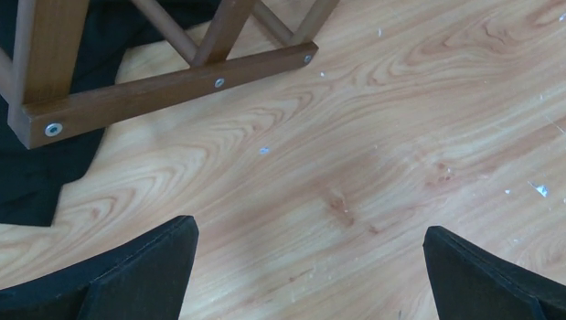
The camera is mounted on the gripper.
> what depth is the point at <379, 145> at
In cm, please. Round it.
The point at <379, 145> sits about 33 centimeters away.
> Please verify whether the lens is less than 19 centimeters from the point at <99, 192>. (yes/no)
no
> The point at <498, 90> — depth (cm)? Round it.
Roughly 33 centimeters.
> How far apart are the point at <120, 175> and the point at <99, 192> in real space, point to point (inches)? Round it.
The distance is about 1 inch.
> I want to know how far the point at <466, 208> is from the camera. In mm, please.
I'd say 311 millimeters.
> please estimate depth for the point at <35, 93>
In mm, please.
Estimated at 171 millimeters.
